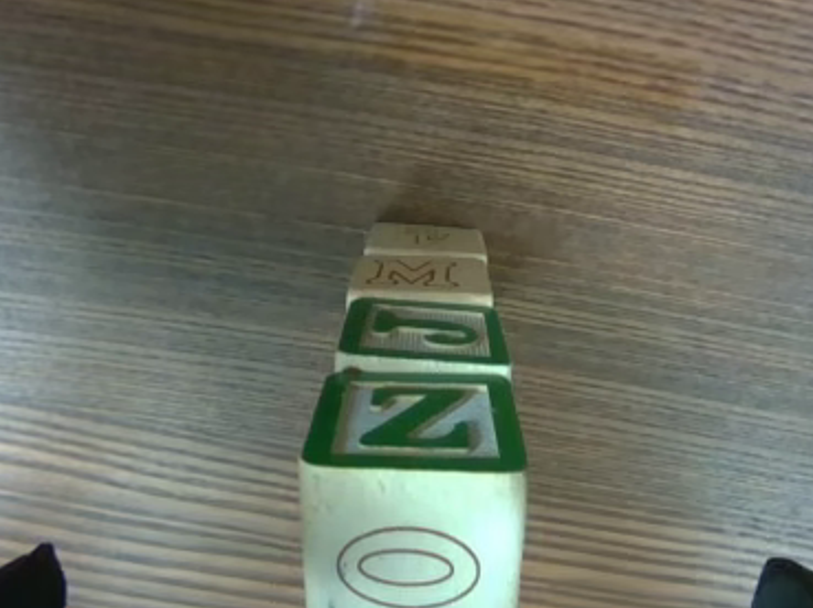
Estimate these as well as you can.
Query: Suppose the top cube located at (393, 241) were placed in the pale wooden cube located at (410, 454)'s spot. Would it appear smaller in the camera image than it does now?
1. no
2. yes
Result: 1
Query: If a level laser beam moves downward across the image from its top, which of the pale wooden cube located at (410, 454) or the top cube located at (393, 241) does it cross first?
1. the top cube
2. the pale wooden cube
Result: 1
Query: If a horizontal line sweeps up the photo from its bottom edge, which would it touch first, the top cube located at (393, 241) or the pale wooden cube located at (410, 454)?
1. the pale wooden cube
2. the top cube
Result: 1
Query: If this scene were split into depth-ordered layers for compositing, would the layer for the pale wooden cube located at (410, 454) sit below the layer for the top cube located at (393, 241)?
1. yes
2. no
Result: 2
